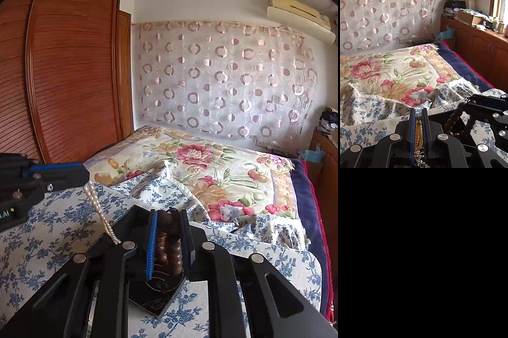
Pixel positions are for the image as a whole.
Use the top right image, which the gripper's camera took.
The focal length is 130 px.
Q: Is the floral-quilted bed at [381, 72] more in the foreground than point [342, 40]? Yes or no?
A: Yes
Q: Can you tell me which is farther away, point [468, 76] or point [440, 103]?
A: point [468, 76]
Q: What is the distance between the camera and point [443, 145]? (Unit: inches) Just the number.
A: 3.0
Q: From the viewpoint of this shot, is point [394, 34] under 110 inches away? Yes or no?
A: Yes
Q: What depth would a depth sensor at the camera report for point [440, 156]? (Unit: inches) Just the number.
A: 2.7
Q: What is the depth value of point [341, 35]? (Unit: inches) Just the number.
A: 59.3
